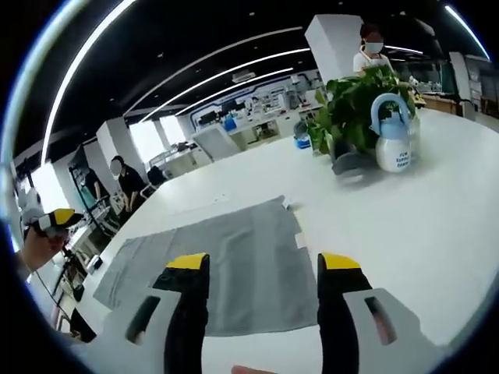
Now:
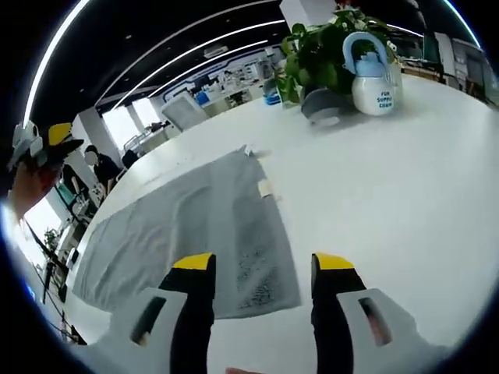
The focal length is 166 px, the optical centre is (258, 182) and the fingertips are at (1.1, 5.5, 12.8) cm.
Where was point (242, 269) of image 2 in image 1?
[283, 300]
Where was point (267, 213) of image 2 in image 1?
[302, 262]
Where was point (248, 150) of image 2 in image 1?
[286, 204]
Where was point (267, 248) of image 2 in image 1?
[301, 286]
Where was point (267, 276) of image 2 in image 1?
[301, 305]
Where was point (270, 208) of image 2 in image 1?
[305, 258]
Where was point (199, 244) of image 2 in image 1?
[248, 281]
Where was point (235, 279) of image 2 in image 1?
[278, 307]
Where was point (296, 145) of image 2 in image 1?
[325, 198]
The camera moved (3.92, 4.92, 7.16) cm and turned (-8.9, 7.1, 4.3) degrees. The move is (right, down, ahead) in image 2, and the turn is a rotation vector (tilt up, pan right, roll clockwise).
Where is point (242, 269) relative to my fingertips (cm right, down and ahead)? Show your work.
Same point in image 1: (283, 300)
Lens distortion: too large to triangulate
Depth ≈ 15.2 cm
Right of the camera ≈ -1.6 cm
Down from the camera ≈ 8.9 cm
Offset = (right, down, depth) - fingertips = (-1.6, 8.9, 15.2) - (1.1, 5.5, 12.8) = (-2.7, 3.4, 2.4) cm
Between the fingers? no
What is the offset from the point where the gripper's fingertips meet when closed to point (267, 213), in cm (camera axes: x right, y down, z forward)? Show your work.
Same point in image 1: (302, 262)
Lens distortion: too large to triangulate
Depth ≈ 20.2 cm
Right of the camera = (x - centre x) · depth / focal length = (267 - 258) · 20.2 / 166 = 1.1 cm
Down from the camera = (y - centre y) · depth / focal length = (213 - 182) · 20.2 / 166 = 3.8 cm
Offset = (right, down, depth) - fingertips = (1.1, 3.8, 20.2) - (1.1, 5.5, 12.8) = (0.0, -1.7, 7.4) cm
Between the fingers? no
